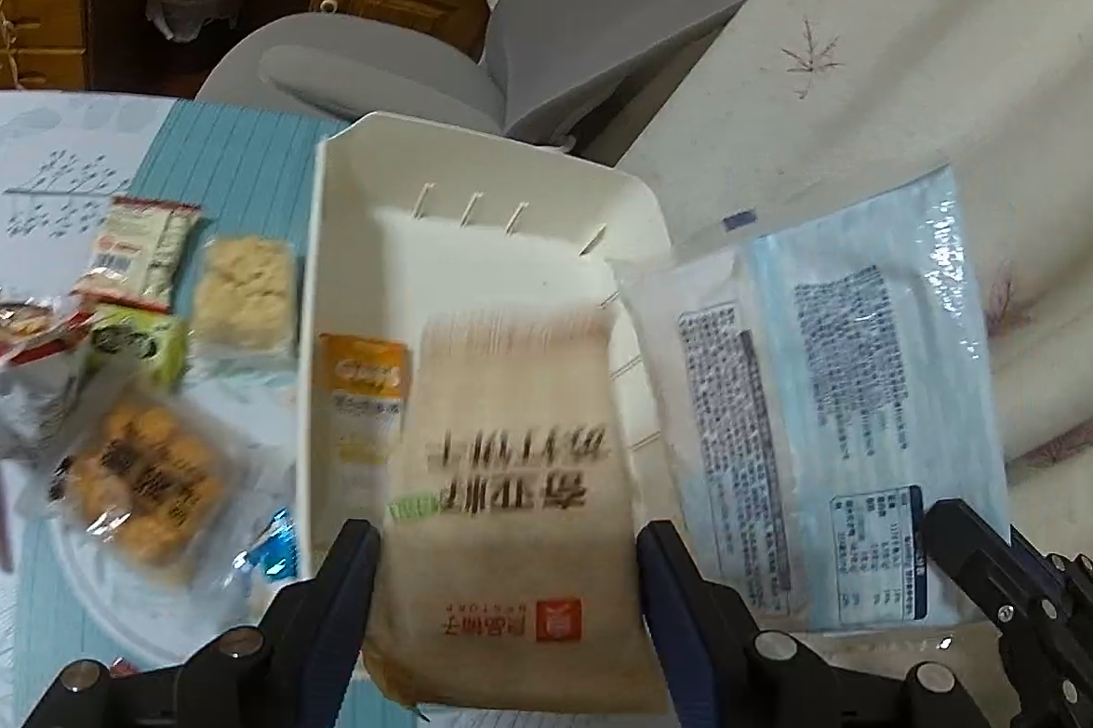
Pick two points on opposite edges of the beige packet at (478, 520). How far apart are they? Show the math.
True size ≈ 4.9 cm
Edges: (385, 527), (630, 509)
Size in the image = √((630 − 385)² + (527 − 509)²) = 246 px
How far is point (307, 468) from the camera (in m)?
0.224
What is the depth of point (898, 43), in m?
0.260
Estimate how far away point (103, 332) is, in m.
0.266
